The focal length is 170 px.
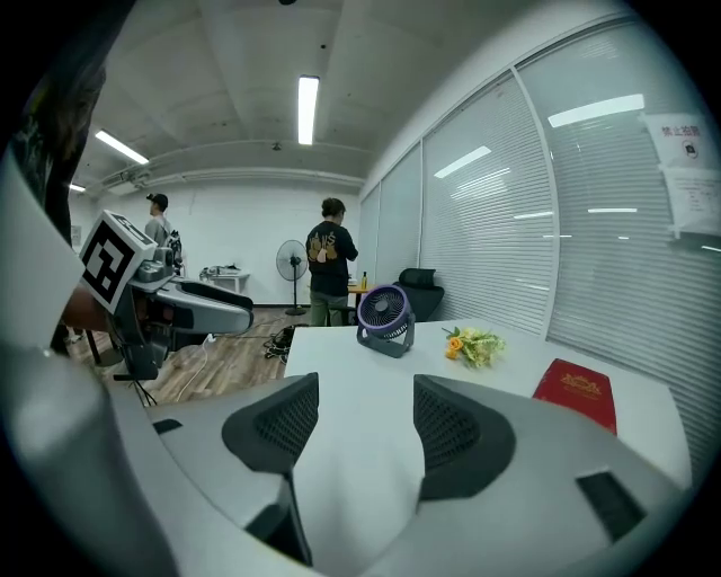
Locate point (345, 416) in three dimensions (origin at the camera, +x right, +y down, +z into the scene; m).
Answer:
(-0.031, 0.208, 0.252)

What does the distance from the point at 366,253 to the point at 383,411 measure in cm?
296.8

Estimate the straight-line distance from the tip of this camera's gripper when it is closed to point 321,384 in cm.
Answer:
27.6

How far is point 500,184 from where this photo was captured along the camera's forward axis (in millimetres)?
737

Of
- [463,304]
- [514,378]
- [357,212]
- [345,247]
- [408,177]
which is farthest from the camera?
[357,212]

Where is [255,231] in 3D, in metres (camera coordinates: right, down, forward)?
(-2.315, -1.330, 3.173)

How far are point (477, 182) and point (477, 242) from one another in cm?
42.6

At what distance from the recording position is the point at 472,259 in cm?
99.3

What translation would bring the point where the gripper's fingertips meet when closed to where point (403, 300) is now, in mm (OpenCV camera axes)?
(121, -34, 366)

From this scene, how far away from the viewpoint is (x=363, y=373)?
1.256ft

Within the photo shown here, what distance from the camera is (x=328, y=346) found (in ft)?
1.67

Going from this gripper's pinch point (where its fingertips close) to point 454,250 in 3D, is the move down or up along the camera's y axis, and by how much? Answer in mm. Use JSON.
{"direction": "up", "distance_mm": 367}

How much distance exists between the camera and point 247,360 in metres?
1.57

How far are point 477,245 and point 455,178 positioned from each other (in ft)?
1.92

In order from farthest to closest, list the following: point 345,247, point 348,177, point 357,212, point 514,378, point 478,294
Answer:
point 357,212, point 348,177, point 345,247, point 478,294, point 514,378

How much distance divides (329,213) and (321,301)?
786mm

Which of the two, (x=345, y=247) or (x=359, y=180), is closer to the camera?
(x=345, y=247)

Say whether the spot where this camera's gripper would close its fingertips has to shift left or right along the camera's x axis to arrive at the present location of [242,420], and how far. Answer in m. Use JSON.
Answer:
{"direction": "left", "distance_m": 0.035}

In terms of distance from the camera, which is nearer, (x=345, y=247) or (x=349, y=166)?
(x=345, y=247)

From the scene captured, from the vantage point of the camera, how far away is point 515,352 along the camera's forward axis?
0.46m

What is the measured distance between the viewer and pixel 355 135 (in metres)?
2.67

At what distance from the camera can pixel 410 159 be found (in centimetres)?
162.8

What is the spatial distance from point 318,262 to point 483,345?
1.30 metres

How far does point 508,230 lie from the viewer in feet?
2.42

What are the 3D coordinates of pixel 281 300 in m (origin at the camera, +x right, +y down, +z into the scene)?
(-1.834, 0.149, 3.579)

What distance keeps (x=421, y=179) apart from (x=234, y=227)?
3.69 meters

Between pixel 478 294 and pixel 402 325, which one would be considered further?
pixel 478 294
